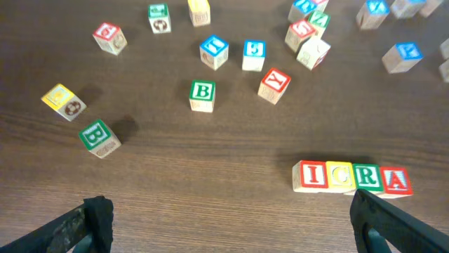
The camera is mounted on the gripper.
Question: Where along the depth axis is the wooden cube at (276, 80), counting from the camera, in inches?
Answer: 12.0

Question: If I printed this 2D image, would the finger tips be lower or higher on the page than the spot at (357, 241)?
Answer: higher

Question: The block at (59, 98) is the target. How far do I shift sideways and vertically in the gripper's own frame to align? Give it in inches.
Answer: 8.2 to the left and 0.9 down

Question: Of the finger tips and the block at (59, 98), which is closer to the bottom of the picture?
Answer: the finger tips

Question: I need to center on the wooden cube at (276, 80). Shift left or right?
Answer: right

